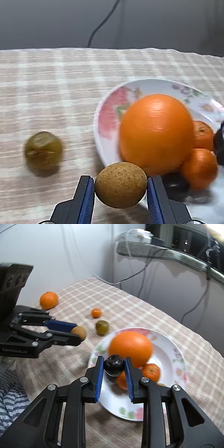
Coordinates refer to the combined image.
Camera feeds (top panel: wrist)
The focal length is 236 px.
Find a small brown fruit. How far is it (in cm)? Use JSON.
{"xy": [120, 185], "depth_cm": 11.4}
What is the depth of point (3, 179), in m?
0.175
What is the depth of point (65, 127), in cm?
23.1
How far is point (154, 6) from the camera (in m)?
0.494
